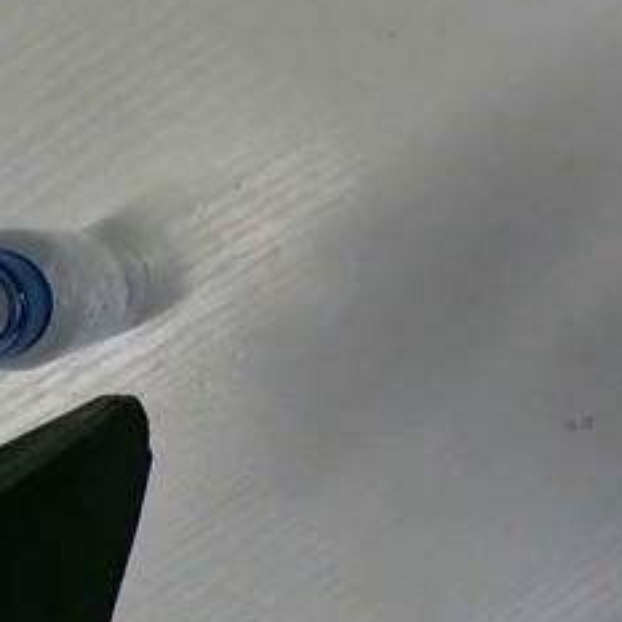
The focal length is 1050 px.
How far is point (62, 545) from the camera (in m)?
0.121
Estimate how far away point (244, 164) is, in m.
0.309
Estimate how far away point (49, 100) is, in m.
0.301
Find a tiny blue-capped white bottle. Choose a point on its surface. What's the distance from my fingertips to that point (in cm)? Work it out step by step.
Where the fingertips would meet: at (424, 431), depth ~ 14.9 cm
Tiny blue-capped white bottle: at (25, 297), depth ~ 20.7 cm
Forward = object depth - fingertip depth = 20.7 - 14.9 = 5.8 cm
Right of the fingertips ~ -8.1 cm
Down from the fingertips ~ -2.0 cm
Distance = sqrt(forward**2 + right**2 + down**2) = sqrt(5.8**2 + (-8.1)**2 + (-2.0)**2) = 10.2 cm
